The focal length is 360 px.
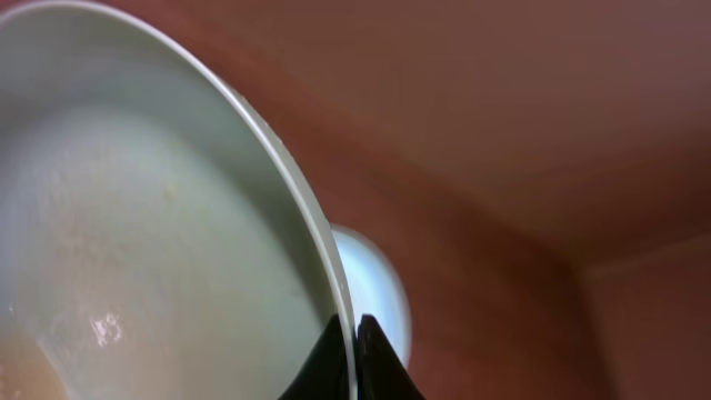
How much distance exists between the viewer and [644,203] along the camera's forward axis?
64.8cm

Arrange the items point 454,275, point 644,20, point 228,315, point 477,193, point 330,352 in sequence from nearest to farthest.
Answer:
point 330,352
point 228,315
point 644,20
point 454,275
point 477,193

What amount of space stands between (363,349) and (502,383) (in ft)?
1.798

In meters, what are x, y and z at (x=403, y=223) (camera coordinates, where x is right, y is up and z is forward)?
(0.078, -0.038, 0.544)

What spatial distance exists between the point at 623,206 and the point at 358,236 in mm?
525

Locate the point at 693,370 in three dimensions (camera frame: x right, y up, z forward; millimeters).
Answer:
(603, -304, 633)

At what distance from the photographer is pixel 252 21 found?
42.5 centimetres

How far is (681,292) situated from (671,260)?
65mm

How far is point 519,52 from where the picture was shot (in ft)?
1.432

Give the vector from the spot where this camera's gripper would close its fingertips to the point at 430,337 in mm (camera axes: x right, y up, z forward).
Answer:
(102, -145, 371)

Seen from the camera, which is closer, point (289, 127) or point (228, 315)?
point (228, 315)

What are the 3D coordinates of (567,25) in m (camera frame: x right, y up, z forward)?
(0.245, 0.198, 0.407)

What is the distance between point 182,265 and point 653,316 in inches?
35.33

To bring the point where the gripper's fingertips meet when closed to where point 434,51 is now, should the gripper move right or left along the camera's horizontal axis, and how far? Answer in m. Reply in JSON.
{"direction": "right", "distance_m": 0.102}

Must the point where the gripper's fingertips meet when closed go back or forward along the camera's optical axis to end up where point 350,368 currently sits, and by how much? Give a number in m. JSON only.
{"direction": "back", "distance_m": 0.021}

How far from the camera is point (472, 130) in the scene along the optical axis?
0.536 meters

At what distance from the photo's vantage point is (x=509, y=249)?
0.733 metres

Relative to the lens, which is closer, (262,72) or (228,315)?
(228,315)

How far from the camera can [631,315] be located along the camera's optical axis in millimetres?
731

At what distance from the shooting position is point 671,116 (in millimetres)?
496

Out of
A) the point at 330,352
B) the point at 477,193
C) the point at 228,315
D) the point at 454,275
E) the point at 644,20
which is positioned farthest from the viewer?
the point at 477,193

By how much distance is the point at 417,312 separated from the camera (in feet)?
1.550

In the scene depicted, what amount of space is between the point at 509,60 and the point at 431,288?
31.8 cm

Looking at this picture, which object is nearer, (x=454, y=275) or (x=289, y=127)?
(x=289, y=127)

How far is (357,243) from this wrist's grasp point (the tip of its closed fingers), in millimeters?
352

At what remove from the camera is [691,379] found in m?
0.631

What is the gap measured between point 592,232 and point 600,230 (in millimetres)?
14
